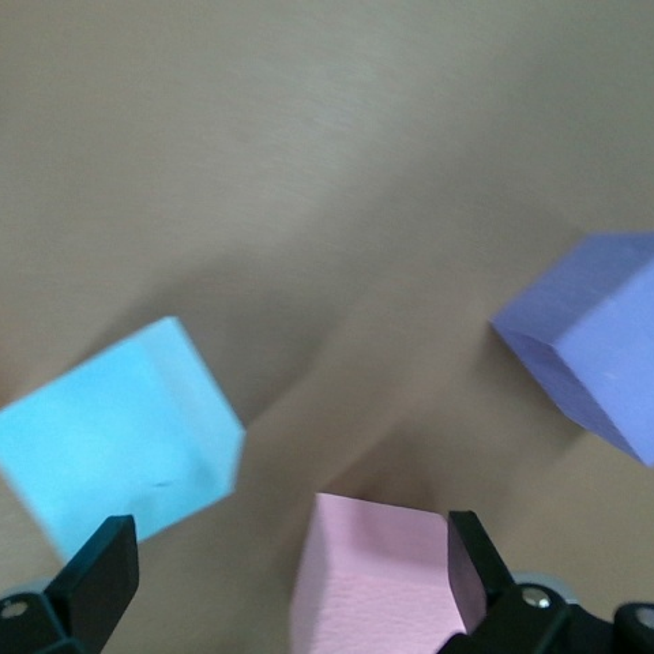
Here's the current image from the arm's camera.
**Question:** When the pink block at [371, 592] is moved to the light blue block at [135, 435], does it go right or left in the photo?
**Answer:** left

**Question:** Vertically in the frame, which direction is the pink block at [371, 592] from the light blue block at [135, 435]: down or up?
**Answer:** down

